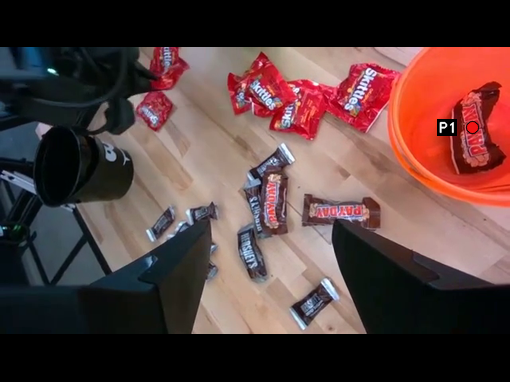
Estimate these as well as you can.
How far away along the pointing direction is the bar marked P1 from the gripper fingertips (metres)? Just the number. 0.171
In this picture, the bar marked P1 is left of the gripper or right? right
